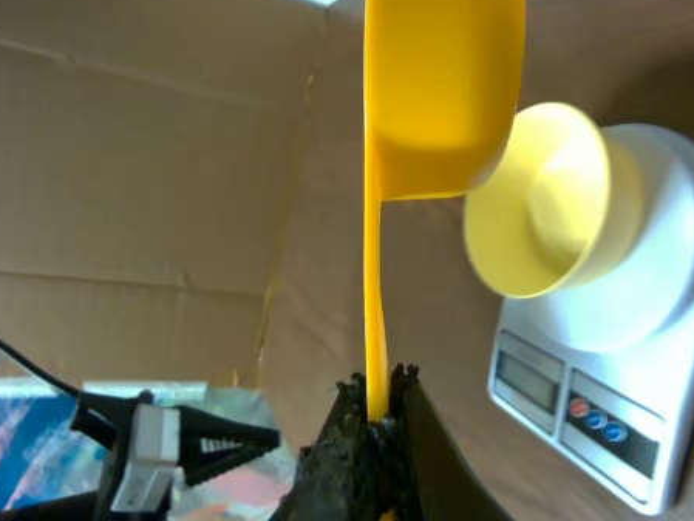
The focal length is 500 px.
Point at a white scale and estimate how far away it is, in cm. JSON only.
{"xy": [608, 343], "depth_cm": 29.4}
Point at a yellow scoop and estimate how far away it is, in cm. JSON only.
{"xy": [445, 10], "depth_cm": 9.8}
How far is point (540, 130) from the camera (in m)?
0.315
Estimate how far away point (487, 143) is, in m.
0.106
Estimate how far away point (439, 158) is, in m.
0.105
